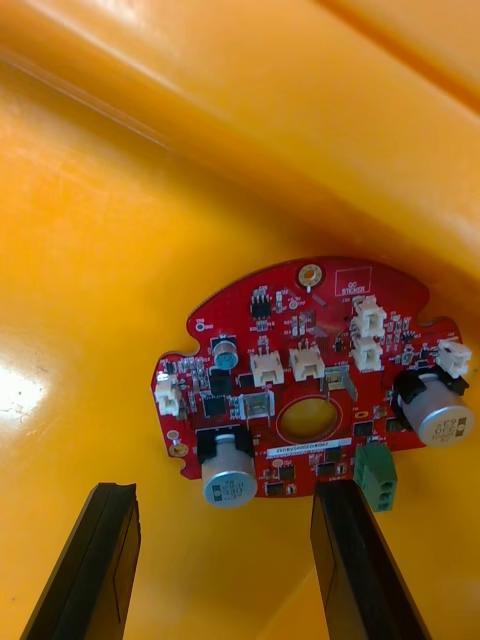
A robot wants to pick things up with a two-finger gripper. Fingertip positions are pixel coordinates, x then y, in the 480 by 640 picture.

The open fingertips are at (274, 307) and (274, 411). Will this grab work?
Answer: Yes

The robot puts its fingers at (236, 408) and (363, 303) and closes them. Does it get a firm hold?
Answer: No

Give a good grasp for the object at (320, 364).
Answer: [[275, 329], [292, 389]]

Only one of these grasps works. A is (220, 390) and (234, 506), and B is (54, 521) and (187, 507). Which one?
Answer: A

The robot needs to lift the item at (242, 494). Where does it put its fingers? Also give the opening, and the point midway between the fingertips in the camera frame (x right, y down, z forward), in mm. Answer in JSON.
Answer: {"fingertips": [[164, 457], [287, 451]], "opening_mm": 38, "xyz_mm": [-1, 44, 121]}

